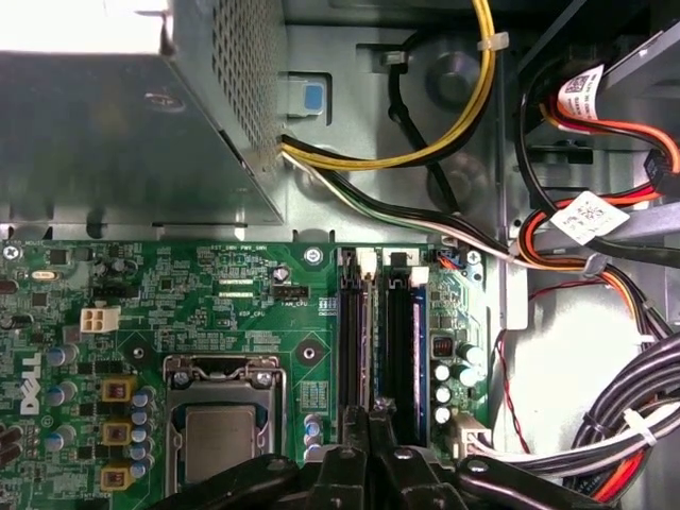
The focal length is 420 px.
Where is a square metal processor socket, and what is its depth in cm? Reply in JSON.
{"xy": [220, 432], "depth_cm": 17.8}
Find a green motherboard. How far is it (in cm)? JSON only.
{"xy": [162, 363], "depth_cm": 18.5}
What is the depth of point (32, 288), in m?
0.18
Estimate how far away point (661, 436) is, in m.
0.14
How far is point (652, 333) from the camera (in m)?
0.15
